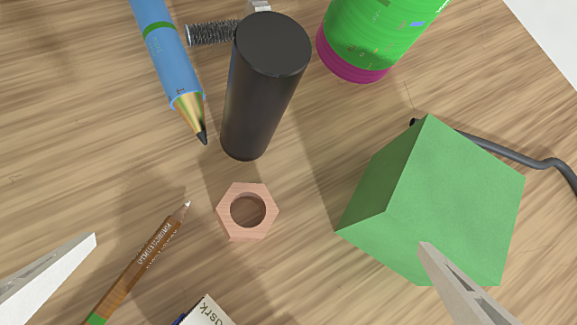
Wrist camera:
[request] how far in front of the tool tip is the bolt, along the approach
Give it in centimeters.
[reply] 9.5 cm.
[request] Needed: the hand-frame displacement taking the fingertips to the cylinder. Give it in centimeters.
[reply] Right 0.2 cm, up 5.1 cm, forward 1.4 cm.
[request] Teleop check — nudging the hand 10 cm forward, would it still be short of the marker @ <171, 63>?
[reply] No.
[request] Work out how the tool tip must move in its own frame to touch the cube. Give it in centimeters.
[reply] Right 6.9 cm, up 0.2 cm, forward 2.7 cm.
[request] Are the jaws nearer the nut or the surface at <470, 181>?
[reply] The nut.
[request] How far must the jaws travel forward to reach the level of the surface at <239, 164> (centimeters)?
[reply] 7.0 cm.
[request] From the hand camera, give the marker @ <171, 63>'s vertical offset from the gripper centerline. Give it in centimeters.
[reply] Up 5.5 cm.
